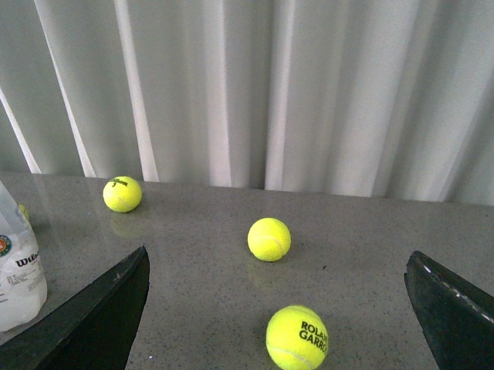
<question>how far do the fingers have to go forward to get to the yellow-green ball seen at <268, 238>
(A) 17 centimeters
(B) 28 centimeters</question>
<answer>B</answer>
